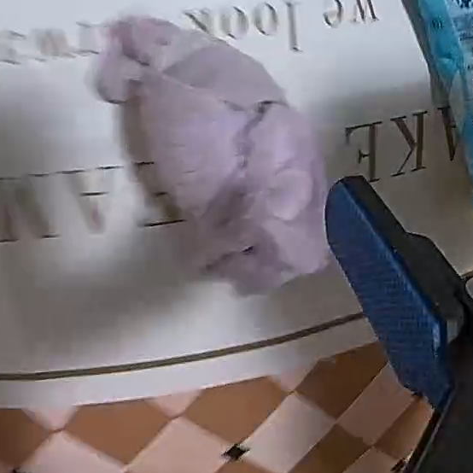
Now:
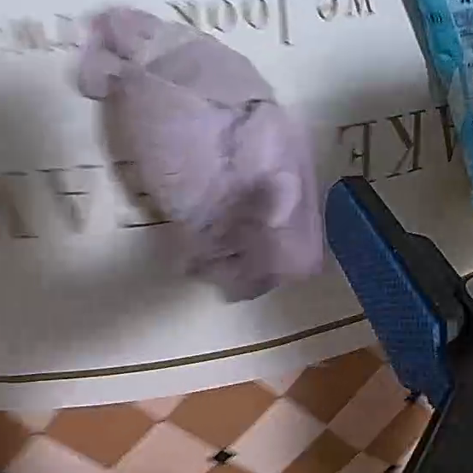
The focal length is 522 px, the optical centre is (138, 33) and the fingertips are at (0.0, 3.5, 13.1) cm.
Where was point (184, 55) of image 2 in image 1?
[199, 60]
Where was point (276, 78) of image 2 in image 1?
[286, 82]
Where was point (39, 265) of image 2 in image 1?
[59, 264]
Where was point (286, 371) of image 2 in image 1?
[297, 367]
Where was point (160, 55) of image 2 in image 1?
[176, 60]
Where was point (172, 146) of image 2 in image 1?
[190, 146]
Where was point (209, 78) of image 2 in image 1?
[224, 81]
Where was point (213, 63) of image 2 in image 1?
[227, 67]
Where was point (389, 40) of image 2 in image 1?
[393, 44]
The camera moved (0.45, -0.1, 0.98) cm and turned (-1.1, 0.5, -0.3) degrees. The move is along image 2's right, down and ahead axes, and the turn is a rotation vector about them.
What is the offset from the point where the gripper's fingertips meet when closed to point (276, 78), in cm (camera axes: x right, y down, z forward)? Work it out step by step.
In image 1: (286, 82)
Lens distortion: small
Corrected for the turn = (286, 82) rotated by (1.1, -0.5, 0.3) degrees = (281, 73)
Parallax in x = 281 - 276 = 5 px, too small to triangulate
Estimated depth ≈ 18.4 cm
Right of the camera = (x - centre x) · depth / focal length = (276 - 138) · 18.4 / 522 = 4.9 cm
Down from the camera = (y - centre y) · depth / focal length = (78 - 33) · 18.4 / 522 = 1.6 cm
From the fingertips = (right, down, depth) - fingertips = (4.9, 1.6, 18.4) - (0.0, 3.5, 13.1) = (4.9, -1.9, 5.3) cm
Between the fingers? no
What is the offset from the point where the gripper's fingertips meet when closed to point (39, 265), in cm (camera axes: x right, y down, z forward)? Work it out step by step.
In image 1: (59, 264)
Lens distortion: too large to triangulate
Estimated depth ≈ 18.1 cm
Right of the camera ≈ -3.8 cm
Down from the camera ≈ 8.8 cm
From the fingertips = (right, down, depth) - fingertips = (-3.8, 8.8, 18.1) - (0.0, 3.5, 13.1) = (-3.8, 5.3, 5.0) cm
Between the fingers? no
